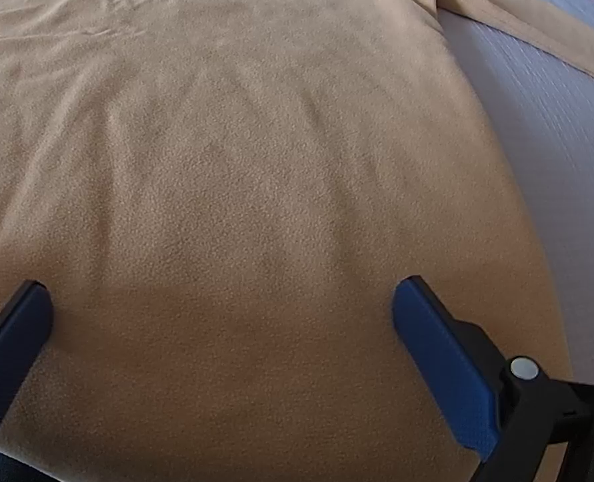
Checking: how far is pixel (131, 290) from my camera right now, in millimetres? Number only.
113
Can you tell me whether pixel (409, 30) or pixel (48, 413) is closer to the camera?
pixel (48, 413)
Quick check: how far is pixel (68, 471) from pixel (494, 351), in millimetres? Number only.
110
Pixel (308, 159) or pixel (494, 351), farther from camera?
pixel (308, 159)
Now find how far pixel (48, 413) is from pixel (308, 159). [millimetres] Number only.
121
